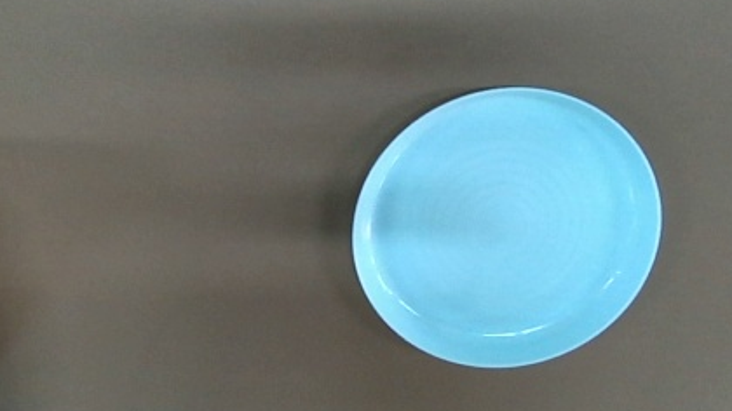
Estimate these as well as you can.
width of the plate at (509, 215) in scene: 0.182 m
camera-to-plate at (509, 215) distance: 0.414 m
